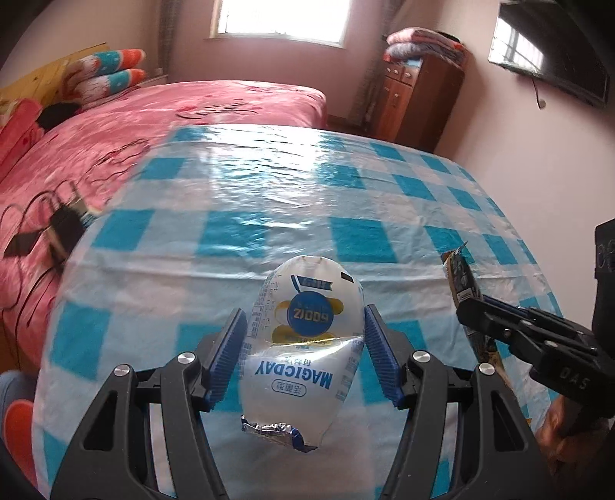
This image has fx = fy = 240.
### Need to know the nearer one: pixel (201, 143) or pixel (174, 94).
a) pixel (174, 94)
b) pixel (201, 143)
b

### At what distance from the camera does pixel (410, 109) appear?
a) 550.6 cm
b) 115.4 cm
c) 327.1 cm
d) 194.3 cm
b

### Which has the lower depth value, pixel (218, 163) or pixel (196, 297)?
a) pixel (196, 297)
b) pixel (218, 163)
a

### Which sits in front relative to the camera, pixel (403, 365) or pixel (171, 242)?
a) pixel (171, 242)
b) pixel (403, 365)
b

